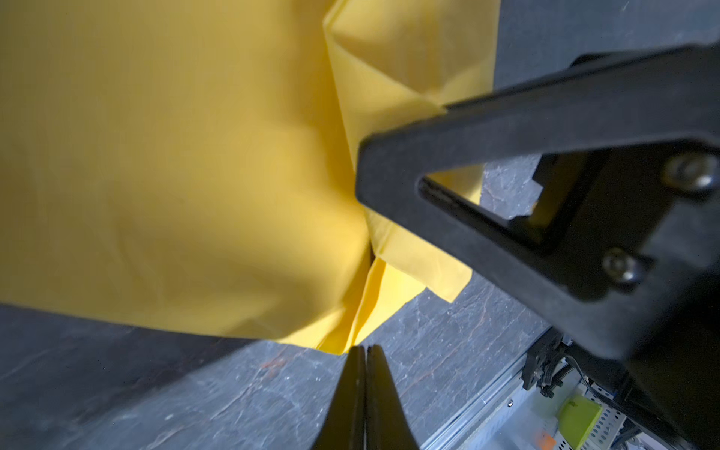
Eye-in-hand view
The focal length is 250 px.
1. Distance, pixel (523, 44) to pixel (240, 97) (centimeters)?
14 cm
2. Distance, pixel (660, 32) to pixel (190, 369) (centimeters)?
40 cm
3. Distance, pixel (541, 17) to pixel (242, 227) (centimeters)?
17 cm
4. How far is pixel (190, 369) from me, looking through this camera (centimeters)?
9 cm
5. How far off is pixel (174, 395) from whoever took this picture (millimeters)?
87 mm
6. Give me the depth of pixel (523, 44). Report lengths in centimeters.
13 cm
